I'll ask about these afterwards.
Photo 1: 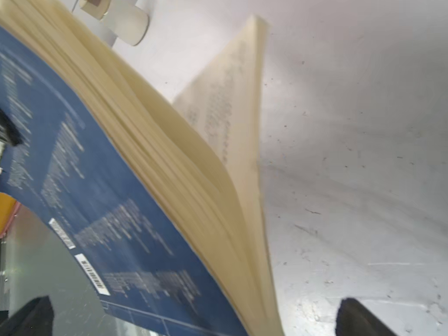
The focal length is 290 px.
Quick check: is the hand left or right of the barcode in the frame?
right
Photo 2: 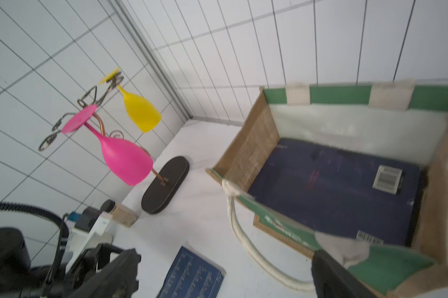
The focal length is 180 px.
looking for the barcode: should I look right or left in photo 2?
right
